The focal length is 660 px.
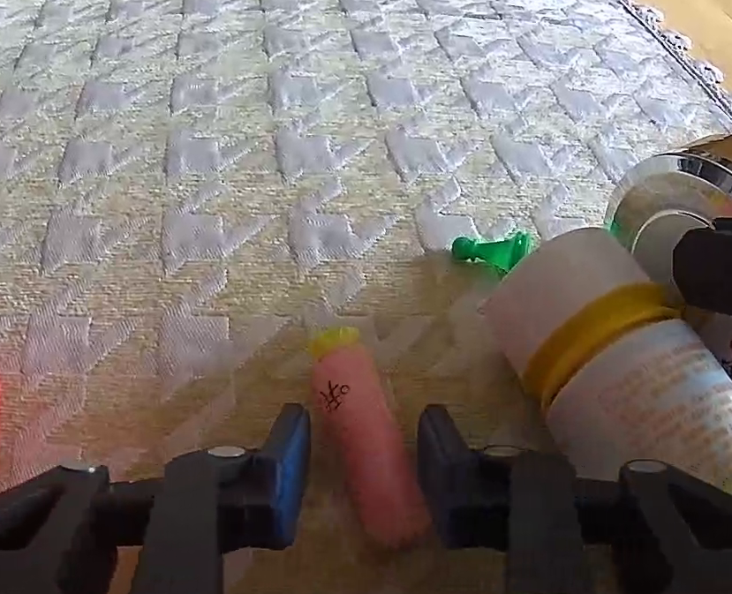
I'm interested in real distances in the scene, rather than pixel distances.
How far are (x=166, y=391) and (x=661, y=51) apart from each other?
0.317 m

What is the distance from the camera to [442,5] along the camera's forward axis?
1.120ft

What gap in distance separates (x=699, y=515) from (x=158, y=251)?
0.590ft

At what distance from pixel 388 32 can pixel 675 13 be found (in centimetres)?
20.8

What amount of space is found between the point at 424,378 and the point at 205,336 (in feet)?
0.212

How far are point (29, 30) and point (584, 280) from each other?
0.319 metres

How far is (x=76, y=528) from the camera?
0.246 feet

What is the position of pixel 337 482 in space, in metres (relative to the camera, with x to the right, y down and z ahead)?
(-0.007, 0.047, 0.162)

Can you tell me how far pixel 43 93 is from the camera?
27.1 cm

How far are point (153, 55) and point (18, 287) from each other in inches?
5.90

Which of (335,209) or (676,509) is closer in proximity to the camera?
(676,509)

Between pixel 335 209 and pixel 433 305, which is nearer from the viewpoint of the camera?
pixel 433 305

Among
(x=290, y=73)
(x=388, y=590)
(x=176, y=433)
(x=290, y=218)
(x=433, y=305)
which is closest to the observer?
(x=388, y=590)

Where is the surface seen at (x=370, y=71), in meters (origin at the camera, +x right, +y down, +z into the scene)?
(0.002, -0.103, 0.290)

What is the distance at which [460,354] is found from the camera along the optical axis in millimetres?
192

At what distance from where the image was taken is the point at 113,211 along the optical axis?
22.3cm

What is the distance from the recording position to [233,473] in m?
0.097

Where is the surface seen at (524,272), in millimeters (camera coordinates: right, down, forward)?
(40, -6, 163)

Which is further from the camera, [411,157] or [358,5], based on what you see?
[358,5]

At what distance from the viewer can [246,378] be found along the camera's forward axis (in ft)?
0.599

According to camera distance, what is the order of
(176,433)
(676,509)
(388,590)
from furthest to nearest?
(176,433), (388,590), (676,509)

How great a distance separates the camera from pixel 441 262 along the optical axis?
0.216 metres

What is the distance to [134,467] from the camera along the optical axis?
0.531 feet
